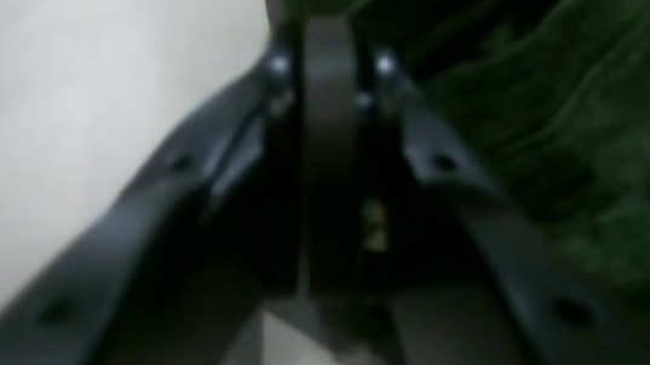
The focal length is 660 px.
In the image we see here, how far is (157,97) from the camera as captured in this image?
0.143m

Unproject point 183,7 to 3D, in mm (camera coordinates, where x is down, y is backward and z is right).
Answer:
(-41, -150, -33)

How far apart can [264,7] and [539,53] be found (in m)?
0.066

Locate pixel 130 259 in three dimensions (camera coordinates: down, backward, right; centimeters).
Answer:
(0.8, -7.0, -2.0)

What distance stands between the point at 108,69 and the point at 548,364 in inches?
4.39

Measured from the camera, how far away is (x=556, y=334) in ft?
0.205

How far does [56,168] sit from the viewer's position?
0.131m

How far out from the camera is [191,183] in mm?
81

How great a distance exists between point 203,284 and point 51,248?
5.7cm

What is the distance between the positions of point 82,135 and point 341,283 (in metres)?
0.065

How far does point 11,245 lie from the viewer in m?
0.125

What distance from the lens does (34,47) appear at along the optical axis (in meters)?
0.134

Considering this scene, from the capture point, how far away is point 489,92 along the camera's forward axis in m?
0.138

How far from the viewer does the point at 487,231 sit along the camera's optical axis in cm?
7.4

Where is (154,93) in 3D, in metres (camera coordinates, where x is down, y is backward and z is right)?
(-0.020, -0.143, -0.037)

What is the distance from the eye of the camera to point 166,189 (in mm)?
80
